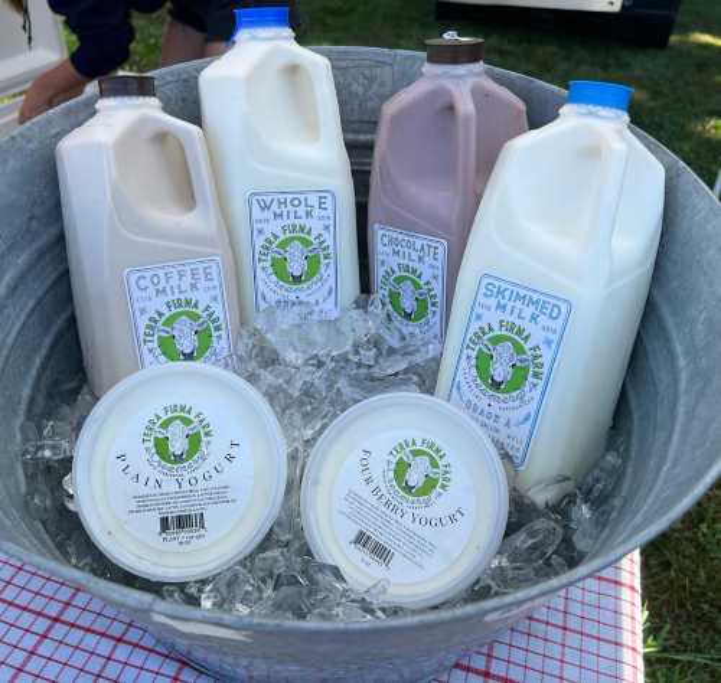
**Question:** Ignore everything else; how wide is the yogurt container lid at <179, 470>?
**Answer:** 0.126 m

**Question:** How long is the blue bottle cap at <600, 94> at its longest point?
**Answer:** 0.039 m

**Question:** Estimate the physical length of the brown bottle cap at <454, 49> from the picture.
**Answer:** 0.038 m

